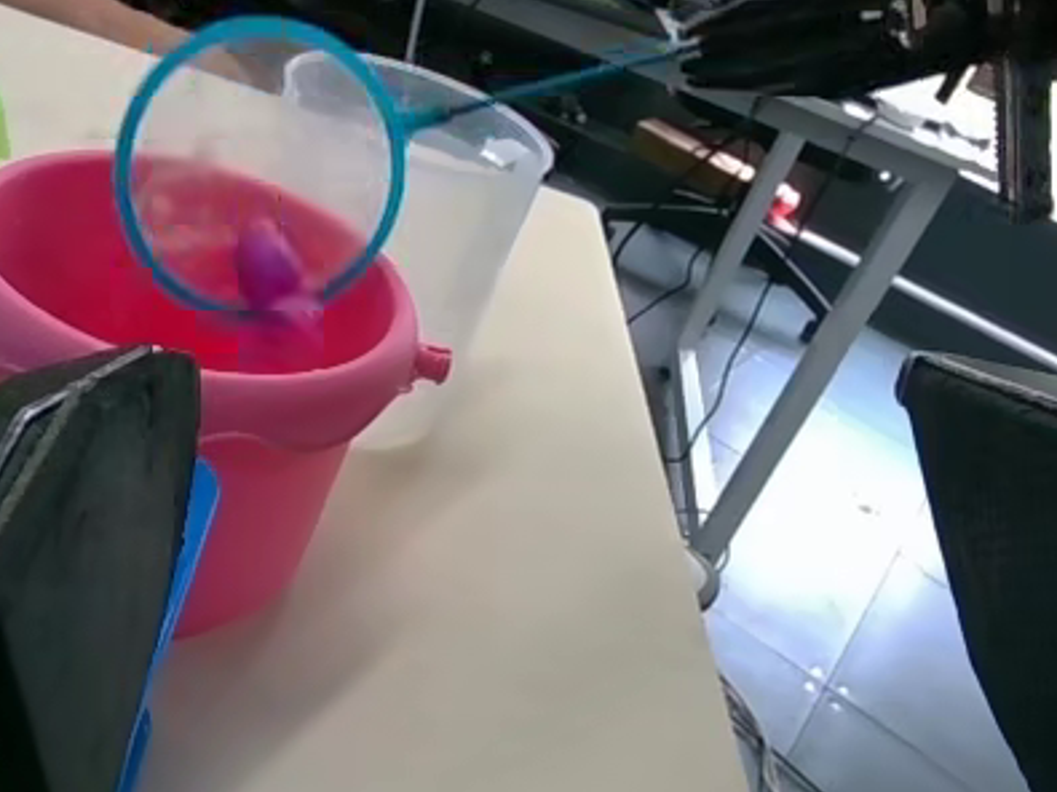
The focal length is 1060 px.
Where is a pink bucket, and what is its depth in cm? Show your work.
Pixel: (41, 271)
Edge pixels: (45, 155), (324, 497)
Apparent size = sqrt((324 - 45)^2 + (497 - 155)^2) = 441 px
Actual size ≈ 10.6 cm
Depth = focal length * actual size / apparent size = 1060 * 10.6 / 441 = 25.5 cm
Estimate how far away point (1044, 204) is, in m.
0.269
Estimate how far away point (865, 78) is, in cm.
28.4
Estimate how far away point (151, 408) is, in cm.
8.8
